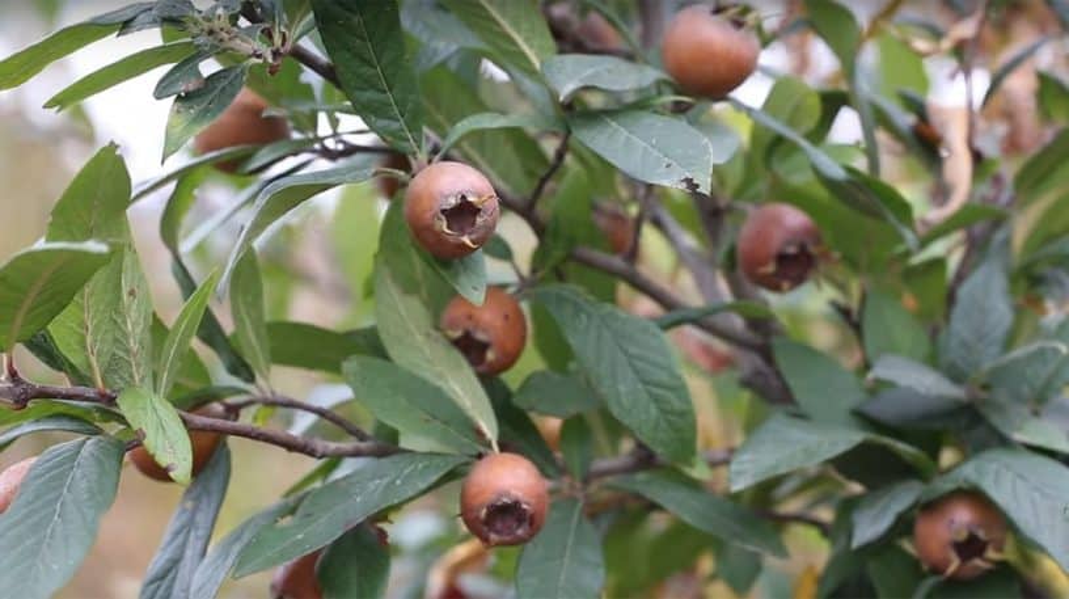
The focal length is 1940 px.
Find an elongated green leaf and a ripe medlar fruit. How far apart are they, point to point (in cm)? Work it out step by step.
Elongated green leaf: at (342, 506), depth ≈ 70.5 cm
Ripe medlar fruit: at (959, 535), depth ≈ 76.6 cm
Difference across the image ≈ 23.8 cm
Depth difference = 76.6 - 70.5 = 6.1 cm
Distance = √(difference across the image² + depth difference²) = √(23.8² + 6.1²) = 24.6 cm
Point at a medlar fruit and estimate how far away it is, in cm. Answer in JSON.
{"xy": [451, 209], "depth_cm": 67.0}
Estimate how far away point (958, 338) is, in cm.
84.8
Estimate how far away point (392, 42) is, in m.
0.689
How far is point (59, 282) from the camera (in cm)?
62.2
